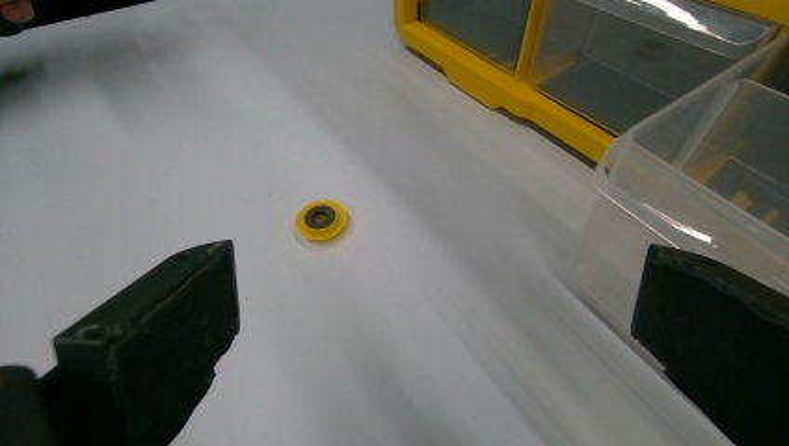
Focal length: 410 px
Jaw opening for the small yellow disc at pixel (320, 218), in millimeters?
29 millimeters
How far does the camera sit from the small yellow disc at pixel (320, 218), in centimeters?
23.8 centimeters
